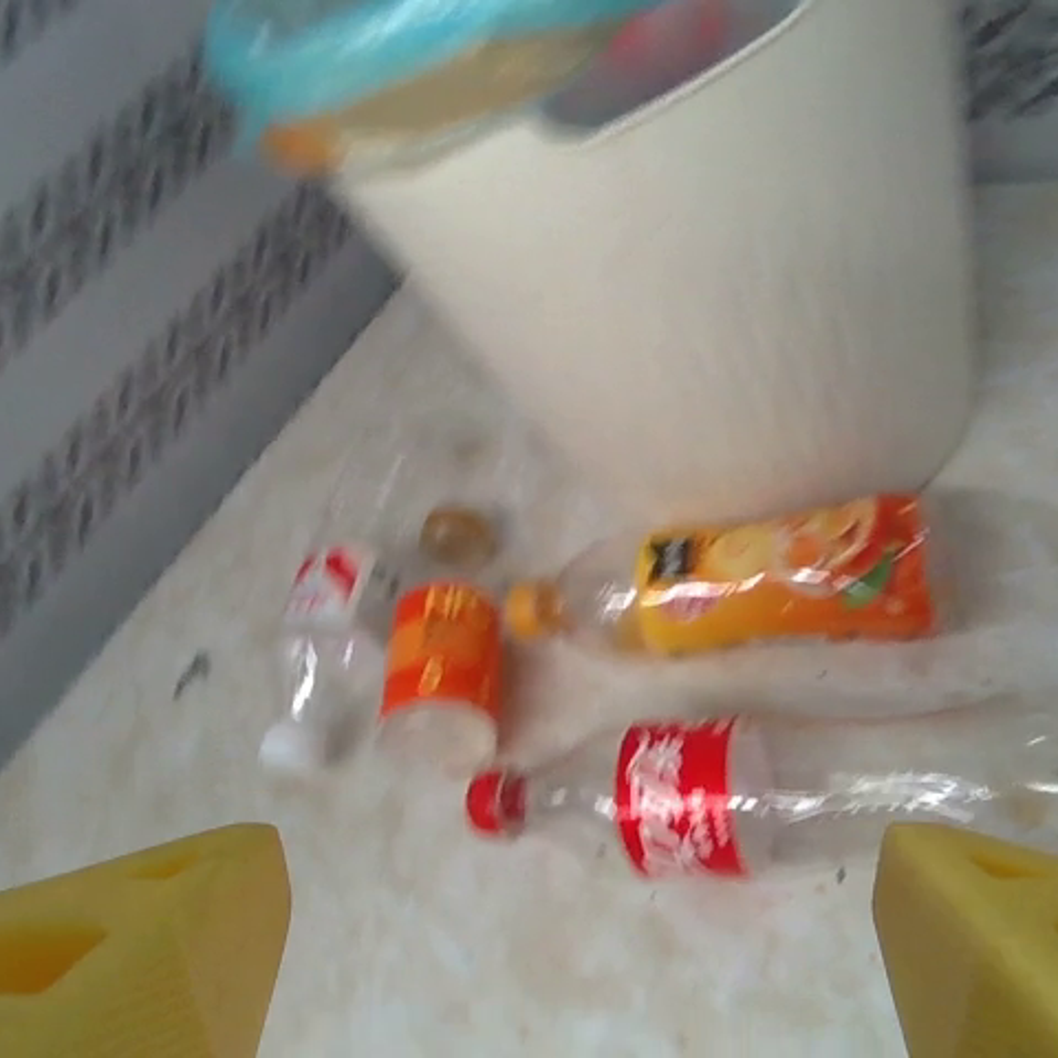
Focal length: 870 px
If I put my fingers on the left side of the bottle at (x=737, y=794), from the camera's view, are they between the bottle at (x=737, y=794) and the red cap at (x=497, y=792)? Format: JSON
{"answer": "yes"}
If the red cap at (x=497, y=792) and the bottle at (x=737, y=794) got mixed up and traded places, where would the bottle at (x=737, y=794) sit relative to the red cap at (x=497, y=792) afterward, right or left? Format: JSON
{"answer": "left"}
